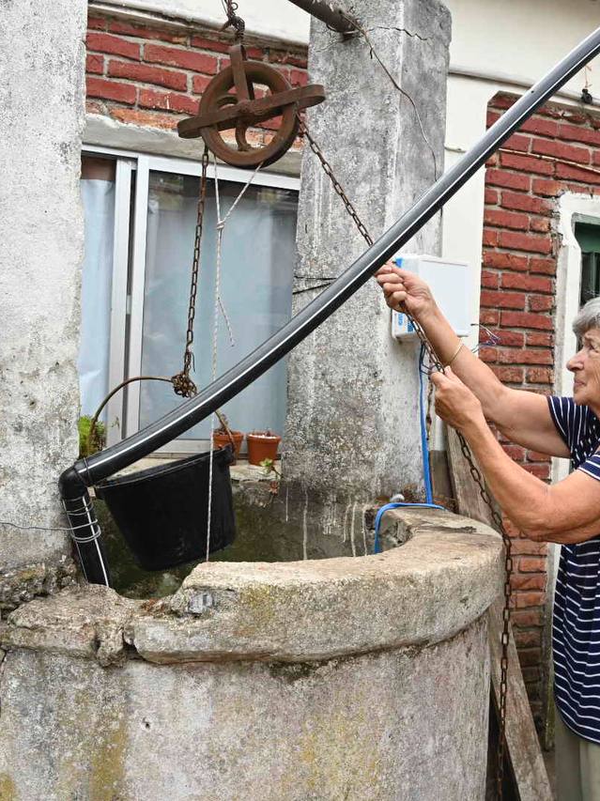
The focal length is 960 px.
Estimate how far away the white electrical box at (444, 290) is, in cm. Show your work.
Edges: (410, 254), (410, 337)
Real size ≈ 27.4 cm
Size in pixels = 337 - 254 = 83 px
Distance = focal length * real size / size in pixels = 960 * 27.4 / 83 = 316.9 cm
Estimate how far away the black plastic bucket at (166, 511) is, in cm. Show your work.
Edges: (97, 496), (232, 458)
Real size ≈ 33.4 cm
Size in pixels = sqrt((232 - 97)^2 + (496 - 458)^2) = 140 px
Distance = focal length * real size / size in pixels = 960 * 33.4 / 140 = 229.0 cm
